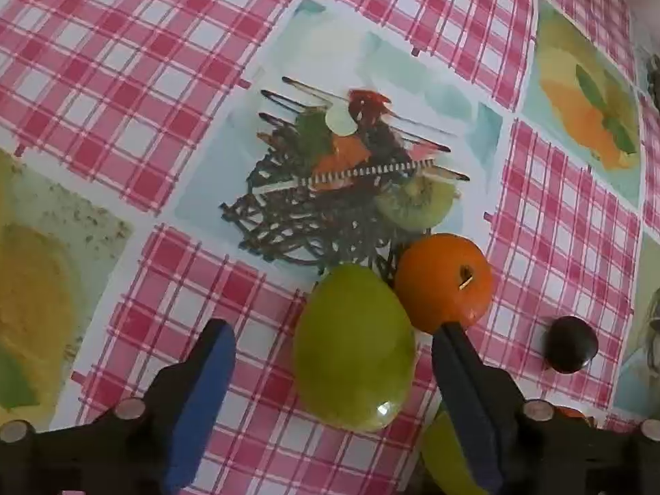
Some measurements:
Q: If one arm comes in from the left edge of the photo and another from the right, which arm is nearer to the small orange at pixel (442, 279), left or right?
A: right
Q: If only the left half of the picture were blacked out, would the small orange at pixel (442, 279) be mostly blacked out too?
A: no
